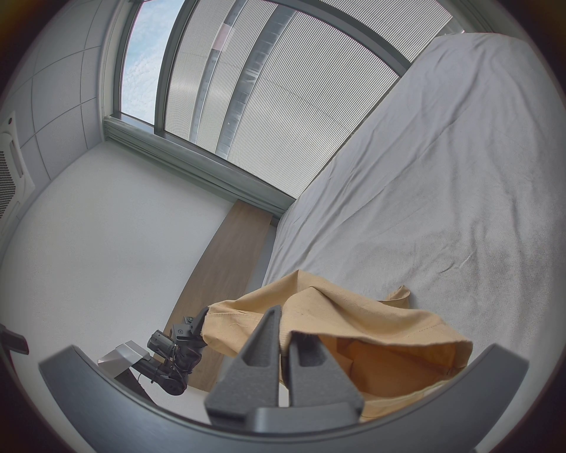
Query: I'd like the distance from the camera to pixel (354, 116). Answer in inches. Write numbers in words.
Result: thirty-five inches
Query: How far is pixel (292, 194) to pixel (379, 222) (inches)? Write numbers in words.
Result: forty-five inches
Query: Where along the depth axis is pixel (403, 130), counting from the camera (inches)? Write numbers in words.
Result: sixteen inches
Query: Can you tell me which is farther away, pixel (168, 308) or pixel (379, 222)?
Result: pixel (168, 308)
